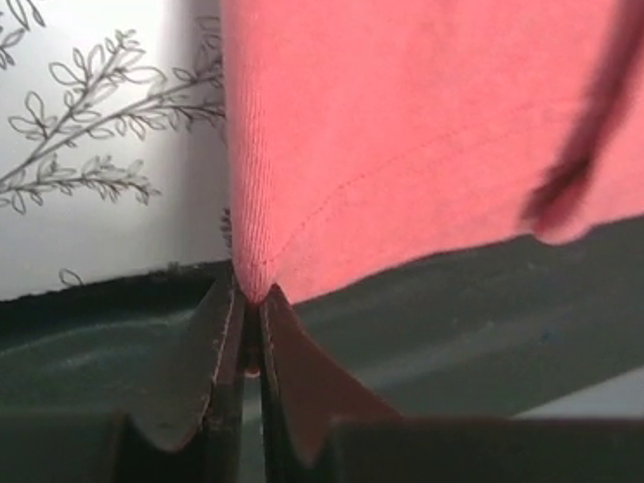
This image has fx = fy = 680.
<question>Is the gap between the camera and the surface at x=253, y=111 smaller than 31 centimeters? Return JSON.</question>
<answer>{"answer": true}</answer>
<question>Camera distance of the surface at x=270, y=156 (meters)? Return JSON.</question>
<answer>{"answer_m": 0.133}</answer>
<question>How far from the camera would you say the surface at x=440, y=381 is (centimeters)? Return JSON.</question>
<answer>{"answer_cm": 26.8}</answer>
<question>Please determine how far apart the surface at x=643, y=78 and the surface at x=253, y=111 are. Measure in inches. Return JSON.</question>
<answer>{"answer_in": 4.8}</answer>
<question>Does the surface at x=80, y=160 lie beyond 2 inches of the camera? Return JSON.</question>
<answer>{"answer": true}</answer>
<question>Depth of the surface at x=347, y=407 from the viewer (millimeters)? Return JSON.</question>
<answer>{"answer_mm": 82}</answer>
